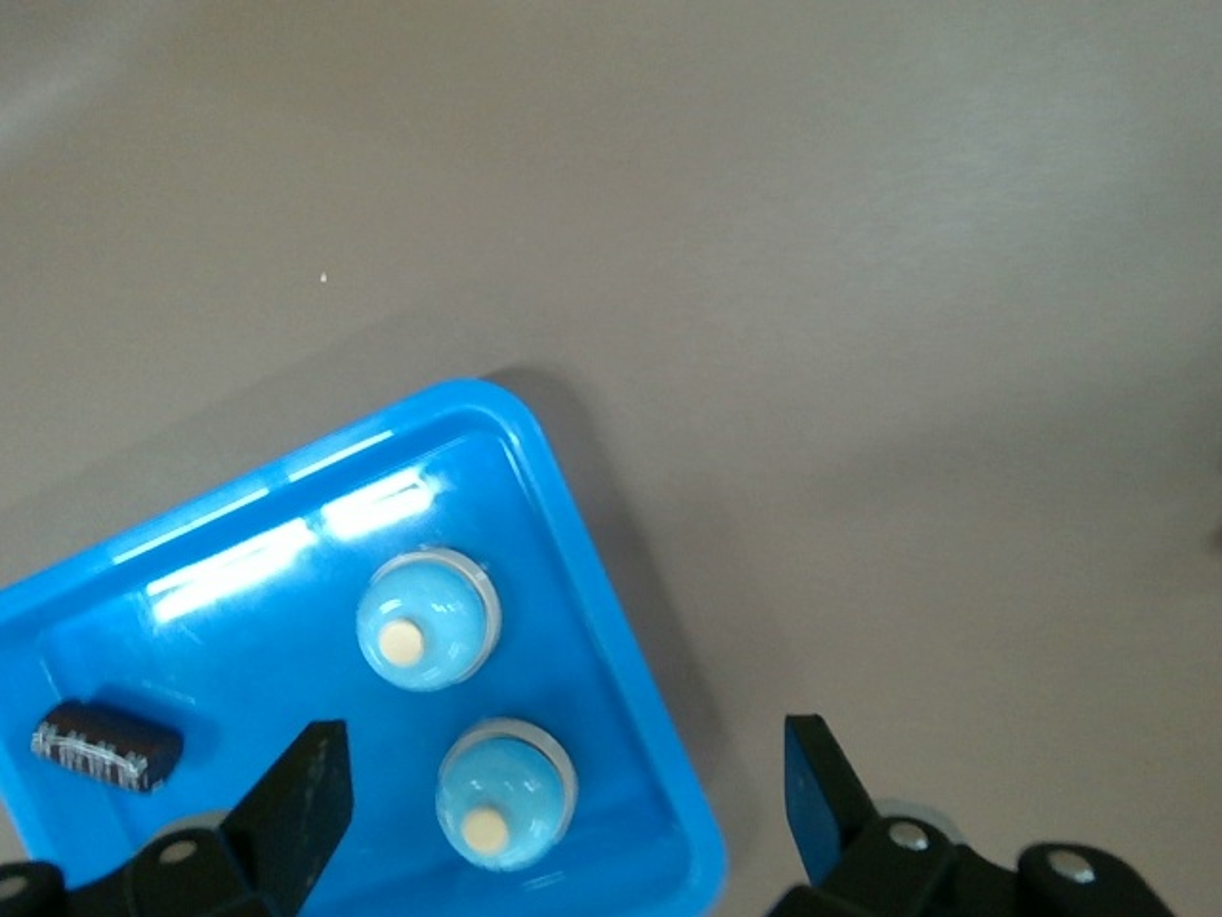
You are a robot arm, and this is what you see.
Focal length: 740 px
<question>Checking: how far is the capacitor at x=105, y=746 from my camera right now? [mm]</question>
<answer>Approximately 355mm.</answer>
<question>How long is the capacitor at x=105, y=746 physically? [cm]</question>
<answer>Maybe 6.5cm.</answer>
